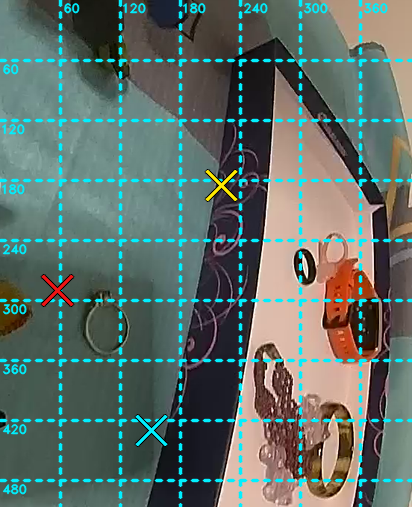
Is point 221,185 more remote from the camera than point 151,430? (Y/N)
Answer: Y
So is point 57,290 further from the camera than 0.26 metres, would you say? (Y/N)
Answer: N
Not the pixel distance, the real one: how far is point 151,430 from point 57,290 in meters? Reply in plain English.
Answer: ~0.065 metres
